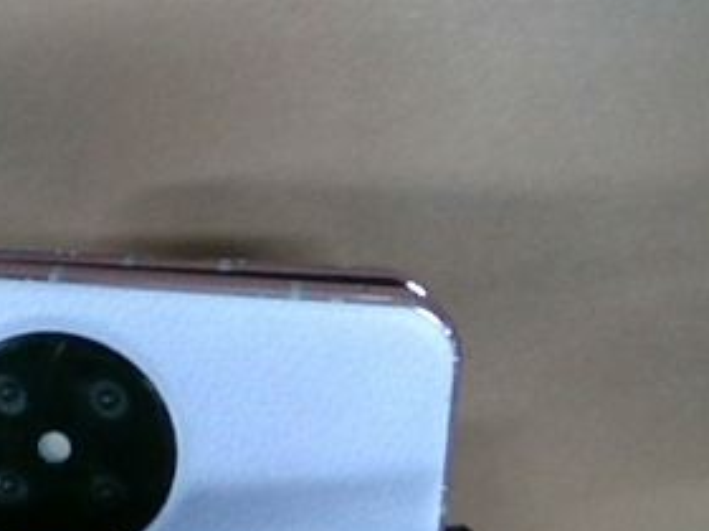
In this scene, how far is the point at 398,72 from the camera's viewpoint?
17.3cm

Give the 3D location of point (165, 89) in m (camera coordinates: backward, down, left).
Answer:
(-0.169, -0.031, 0.033)

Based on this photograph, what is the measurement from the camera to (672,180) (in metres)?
0.185

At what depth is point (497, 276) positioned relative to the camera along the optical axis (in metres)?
0.186

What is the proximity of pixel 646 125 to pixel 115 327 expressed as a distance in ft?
0.350

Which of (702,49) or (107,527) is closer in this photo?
(107,527)

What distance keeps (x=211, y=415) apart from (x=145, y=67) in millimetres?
72

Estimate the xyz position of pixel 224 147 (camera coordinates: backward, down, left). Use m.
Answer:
(-0.174, -0.021, 0.024)

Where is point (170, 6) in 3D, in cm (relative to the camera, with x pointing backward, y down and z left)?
(-16.5, -4.5, 3.2)

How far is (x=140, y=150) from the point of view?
172 mm

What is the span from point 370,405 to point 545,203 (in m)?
0.072

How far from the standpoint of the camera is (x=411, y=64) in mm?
173

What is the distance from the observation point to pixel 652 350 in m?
0.194

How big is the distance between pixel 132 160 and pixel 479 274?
6.7cm

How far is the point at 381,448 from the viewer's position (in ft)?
0.419

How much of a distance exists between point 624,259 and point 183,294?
98 millimetres

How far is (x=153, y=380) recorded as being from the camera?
12.3cm

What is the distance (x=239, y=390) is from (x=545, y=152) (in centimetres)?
8.3

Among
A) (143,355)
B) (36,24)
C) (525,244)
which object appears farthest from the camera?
(525,244)

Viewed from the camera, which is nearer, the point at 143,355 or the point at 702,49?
the point at 143,355

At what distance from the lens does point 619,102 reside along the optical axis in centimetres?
17.9

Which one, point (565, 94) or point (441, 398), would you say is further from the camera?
point (565, 94)

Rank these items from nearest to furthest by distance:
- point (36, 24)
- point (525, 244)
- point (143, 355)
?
point (143, 355) < point (36, 24) < point (525, 244)
